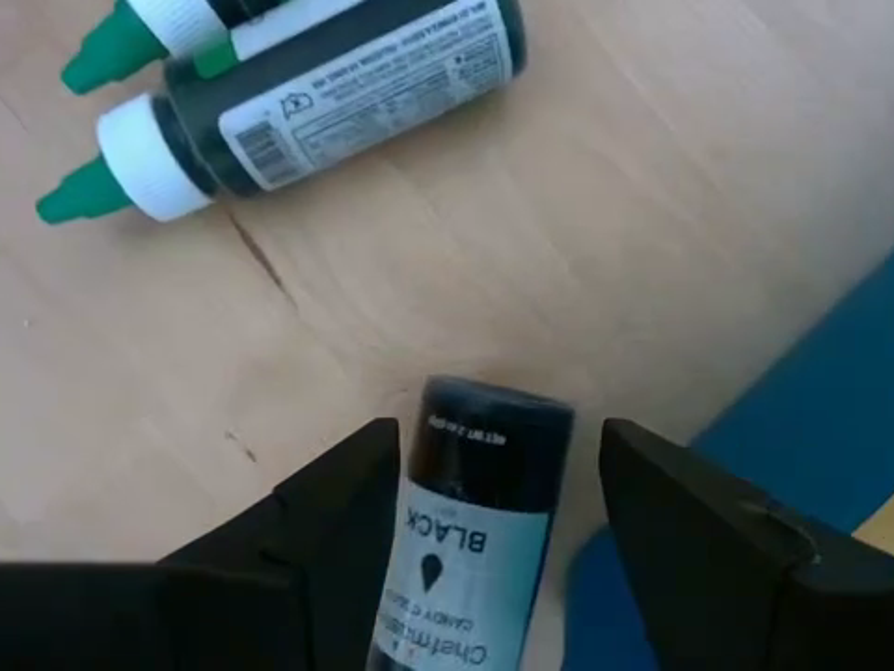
Q: distance from fingertips to the small black bottle at (475, 532)? Answer in a sentence.
A: It's 1.8 cm.
